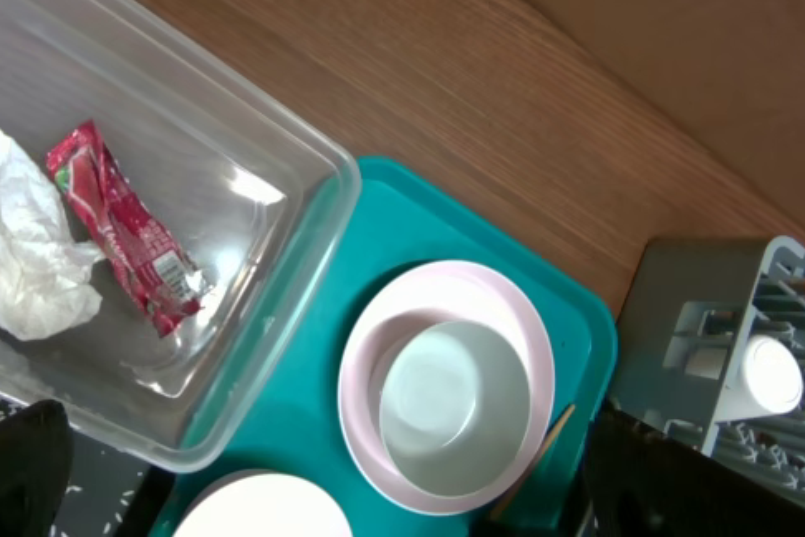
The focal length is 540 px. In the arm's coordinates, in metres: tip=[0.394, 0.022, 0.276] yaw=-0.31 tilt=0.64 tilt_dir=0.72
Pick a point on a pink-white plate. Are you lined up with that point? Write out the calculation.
Pink-white plate: pixel (449, 290)
Spot straight below the gripper: (178, 323)
Gap right in the picture ≈ 0.200 m
Gap up in the picture ≈ 0.022 m
Picture right, in the arm's axes = (cos(yaw), sin(yaw)) = (cos(-0.31), sin(-0.31)) = (0.952, -0.305)
Picture up, in the arm's axes = (-sin(yaw), cos(yaw)) = (0.305, 0.952)
Move = gap right × picture right + gap up × picture up = 0.200 × (0.952, -0.305) + 0.022 × (0.305, 0.952) = (0.197, -0.040) m
New position = tip + move = (0.394, 0.022) + (0.197, -0.040) = (0.591, -0.018) m
Distance to move = √(0.197² + (-0.040)²) = 0.201 m
Lined up (within 0.02 m)? 0.201 ≥ 0.02, so no
